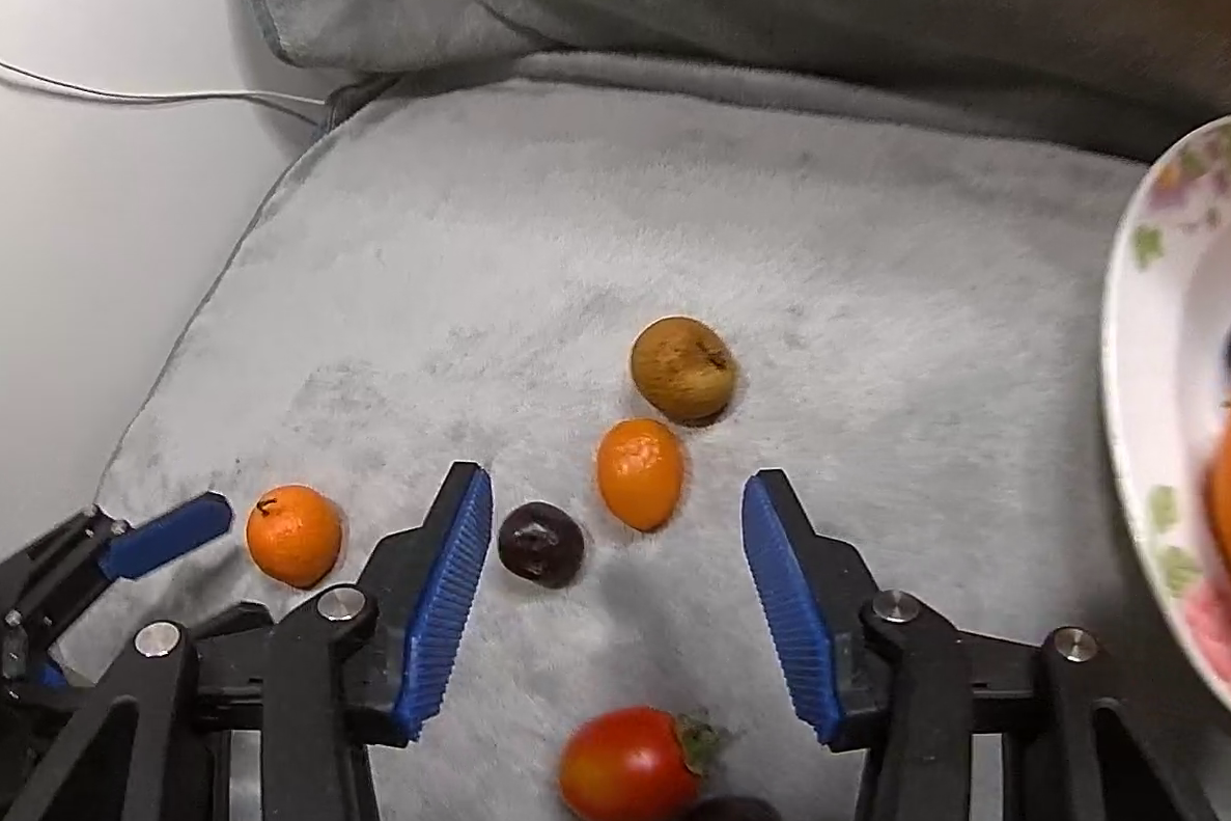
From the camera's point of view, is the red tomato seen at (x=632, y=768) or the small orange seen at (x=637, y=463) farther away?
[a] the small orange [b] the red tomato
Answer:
a
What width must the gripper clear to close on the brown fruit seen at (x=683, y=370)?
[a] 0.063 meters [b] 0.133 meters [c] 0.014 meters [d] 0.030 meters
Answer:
d
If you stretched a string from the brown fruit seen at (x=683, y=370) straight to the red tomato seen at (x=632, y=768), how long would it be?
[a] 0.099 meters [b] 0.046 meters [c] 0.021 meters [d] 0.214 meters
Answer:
a
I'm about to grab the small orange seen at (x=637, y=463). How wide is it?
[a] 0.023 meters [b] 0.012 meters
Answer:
a
